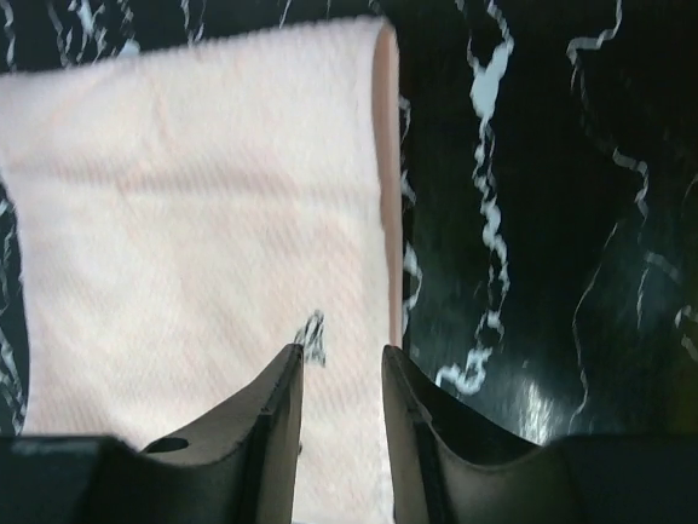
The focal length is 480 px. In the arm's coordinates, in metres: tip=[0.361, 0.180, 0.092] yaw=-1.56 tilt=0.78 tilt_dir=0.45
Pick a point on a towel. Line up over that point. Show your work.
Towel: at (203, 190)
Spot straight below the gripper: (410, 308)
Offset right in the picture ~ -0.104 m
Offset up in the picture ~ 0.056 m
Picture right, in the arm's axes = (cos(yaw), sin(yaw)) = (cos(-1.56), sin(-1.56)) = (0.011, -1.000)
Picture up, in the arm's axes = (-sin(yaw), cos(yaw)) = (1.000, 0.011)
Move = offset right * picture right + offset up * picture up = -0.104 * (0.011, -1.000) + 0.056 * (1.000, 0.011) = (0.055, 0.105) m
New position = tip + move = (0.361, 0.180) + (0.055, 0.105) = (0.416, 0.285) m
Length of the move = sqrt(0.055**2 + 0.105**2) = 0.119 m
Already lined up (within 0.02 m)? 0.119 >= 0.02, so no
